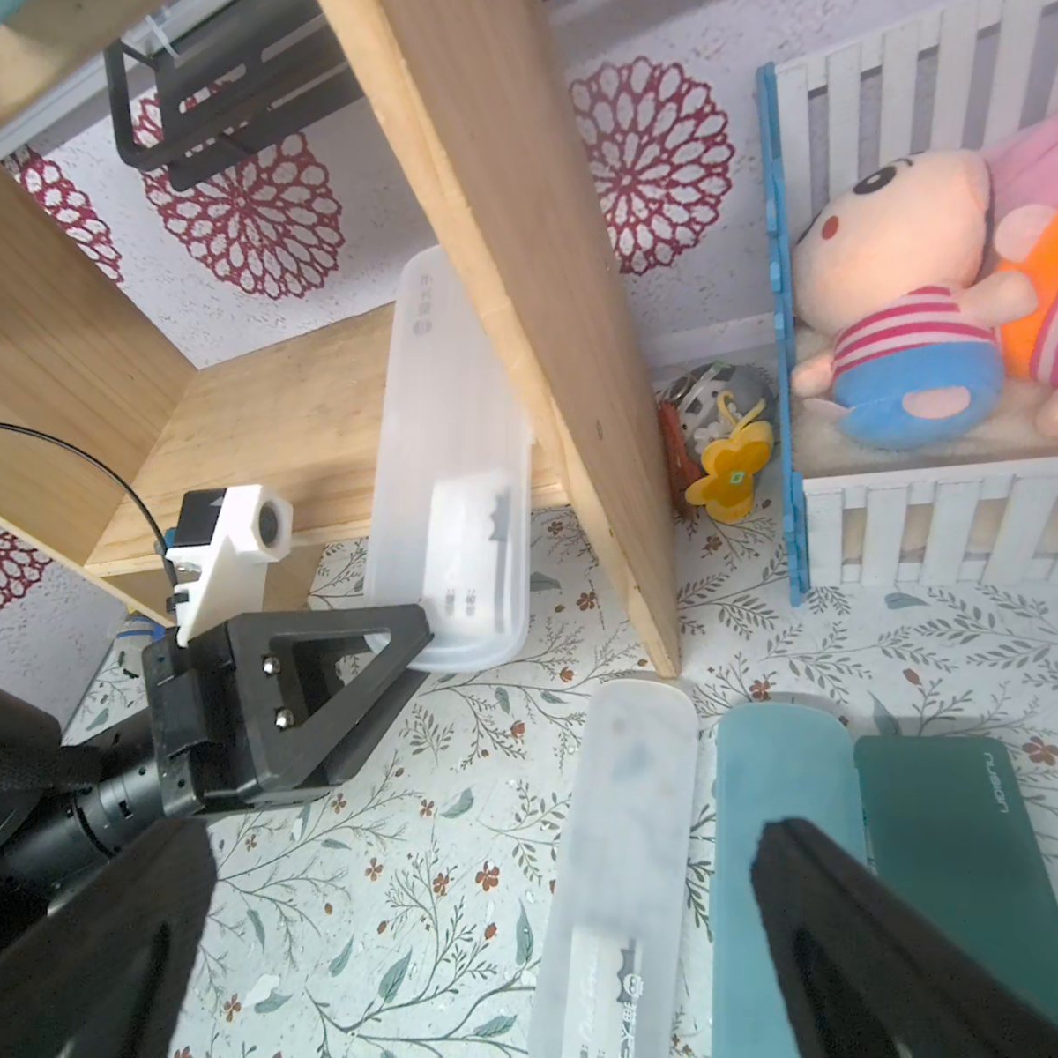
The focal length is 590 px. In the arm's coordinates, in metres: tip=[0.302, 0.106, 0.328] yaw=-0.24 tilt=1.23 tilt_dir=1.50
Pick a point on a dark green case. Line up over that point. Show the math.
Dark green case: pixel (951, 839)
Where the gripper would land: (738, 1015)
Offset right in the image ≈ 0.121 m
Offset up in the image ≈ 0.060 m
Image right, in the arm's axes = (cos(yaw), sin(yaw)) = (cos(-0.24), sin(-0.24)) = (0.971, -0.238)
Image up, in the arm's axes = (-sin(yaw), cos(yaw)) = (0.238, 0.971)
Move = offset right · image right + offset up · image up = 0.121 · (0.971, -0.238) + 0.060 · (0.238, 0.971) = (0.132, 0.029) m
Goal = tip + move = (0.302, 0.106) + (0.132, 0.029) = (0.434, 0.135) m
Distance to move = √(0.132² + 0.029²) = 0.135 m
Already lined up (within 0.02 m)? 0.135 ≥ 0.02, so no
